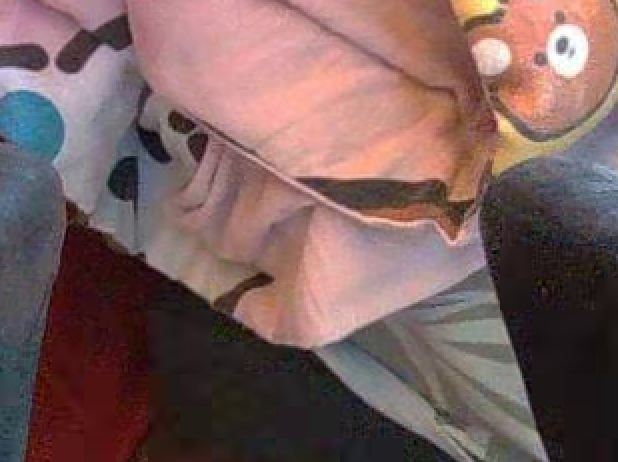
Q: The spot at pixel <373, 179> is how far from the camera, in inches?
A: about 9.5 inches
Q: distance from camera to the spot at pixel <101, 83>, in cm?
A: about 26.4 centimetres
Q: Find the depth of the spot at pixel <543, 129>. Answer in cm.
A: about 20.3 centimetres
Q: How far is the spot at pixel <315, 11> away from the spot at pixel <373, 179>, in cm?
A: about 5.3 centimetres
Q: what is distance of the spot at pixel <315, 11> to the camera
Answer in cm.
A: about 23.4 centimetres
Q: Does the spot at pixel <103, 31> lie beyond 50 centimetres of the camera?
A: no
